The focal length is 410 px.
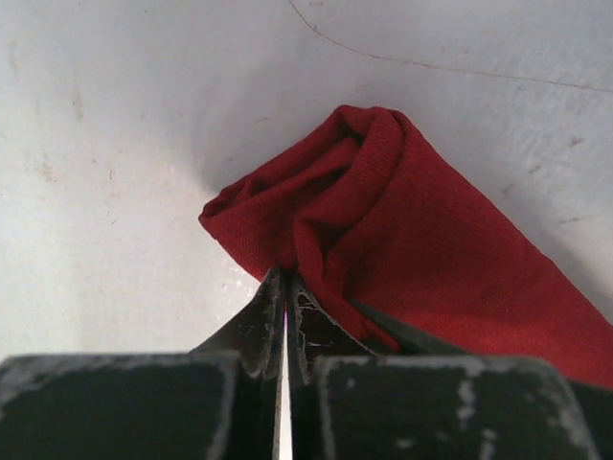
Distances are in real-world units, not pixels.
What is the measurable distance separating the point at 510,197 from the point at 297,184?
0.09 m

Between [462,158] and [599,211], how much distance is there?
68 mm

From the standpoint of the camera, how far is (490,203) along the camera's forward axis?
153mm

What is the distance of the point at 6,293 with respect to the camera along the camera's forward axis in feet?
0.59

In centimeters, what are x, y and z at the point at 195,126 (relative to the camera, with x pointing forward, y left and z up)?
(13.8, 3.8, 3.5)

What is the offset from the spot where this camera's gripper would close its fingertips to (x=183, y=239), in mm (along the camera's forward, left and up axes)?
(18, 44, 15)

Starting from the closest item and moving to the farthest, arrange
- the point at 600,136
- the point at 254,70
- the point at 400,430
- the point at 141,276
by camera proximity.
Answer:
the point at 400,430
the point at 254,70
the point at 600,136
the point at 141,276

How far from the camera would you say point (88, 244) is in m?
0.17

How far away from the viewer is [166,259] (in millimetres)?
173

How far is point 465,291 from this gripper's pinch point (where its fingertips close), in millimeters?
68

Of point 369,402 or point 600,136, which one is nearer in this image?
point 369,402

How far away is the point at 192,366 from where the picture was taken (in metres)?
0.03

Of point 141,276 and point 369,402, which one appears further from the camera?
point 141,276

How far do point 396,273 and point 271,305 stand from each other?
0.06 metres

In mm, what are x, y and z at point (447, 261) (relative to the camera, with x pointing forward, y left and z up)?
(151, -51, -11)

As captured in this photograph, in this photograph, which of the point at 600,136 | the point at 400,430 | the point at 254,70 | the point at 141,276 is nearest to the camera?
the point at 400,430

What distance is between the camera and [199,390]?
0.106ft

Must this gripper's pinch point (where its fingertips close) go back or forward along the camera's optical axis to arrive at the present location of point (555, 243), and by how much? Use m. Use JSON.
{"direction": "forward", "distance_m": 0.031}

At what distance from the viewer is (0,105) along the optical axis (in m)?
0.13

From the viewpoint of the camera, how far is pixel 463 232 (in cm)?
14.7

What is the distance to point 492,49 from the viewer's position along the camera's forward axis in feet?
0.42

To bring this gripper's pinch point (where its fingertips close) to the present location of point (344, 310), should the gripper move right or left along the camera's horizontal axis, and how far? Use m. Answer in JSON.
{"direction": "right", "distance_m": 0.019}

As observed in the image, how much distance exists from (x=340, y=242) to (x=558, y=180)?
0.295ft

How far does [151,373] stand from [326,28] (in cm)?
11.5

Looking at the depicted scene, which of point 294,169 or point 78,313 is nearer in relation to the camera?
point 294,169

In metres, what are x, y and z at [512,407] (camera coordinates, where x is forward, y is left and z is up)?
(0.032, -0.016, -0.014)

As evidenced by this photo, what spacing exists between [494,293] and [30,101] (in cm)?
17.6
